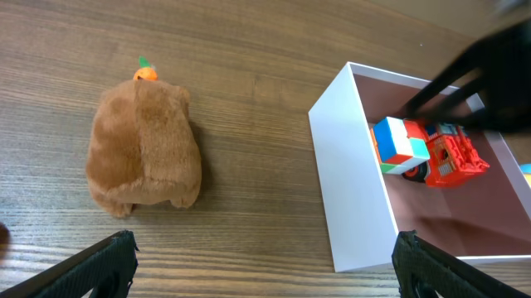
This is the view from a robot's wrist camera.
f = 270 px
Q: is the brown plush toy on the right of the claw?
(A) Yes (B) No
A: (B)
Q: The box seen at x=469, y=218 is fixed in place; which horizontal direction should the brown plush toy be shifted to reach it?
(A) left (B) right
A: (B)
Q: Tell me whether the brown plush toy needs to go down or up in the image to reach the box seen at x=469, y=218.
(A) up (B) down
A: (B)
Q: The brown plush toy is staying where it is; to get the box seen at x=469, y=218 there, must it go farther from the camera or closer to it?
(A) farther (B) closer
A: (B)
